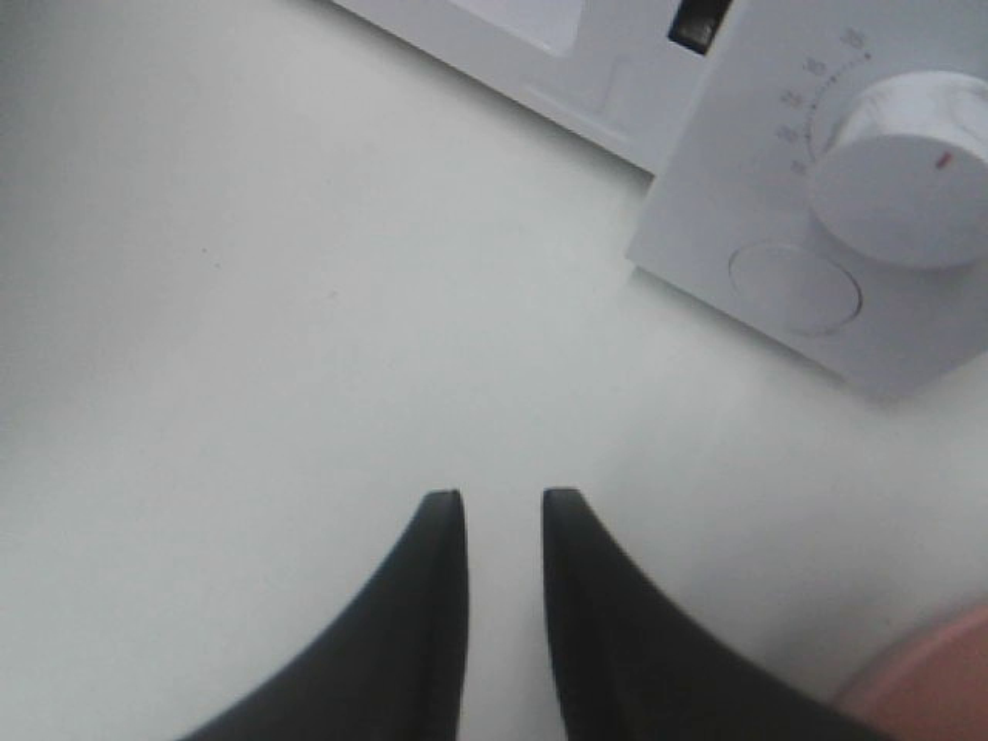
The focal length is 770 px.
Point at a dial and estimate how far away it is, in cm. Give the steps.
Position in the image: (903, 172)
Edge pixels: (897, 74), (897, 264)
Size in pixels = 264 - 74 = 190 px
Real size ≈ 3.8 cm
Distance from the camera = focal length * real size / size in pixels = 770 * 3.8 / 190 = 15.4 cm
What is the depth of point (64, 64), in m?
0.273
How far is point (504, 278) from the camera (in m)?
0.254
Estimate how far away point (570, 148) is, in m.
0.275
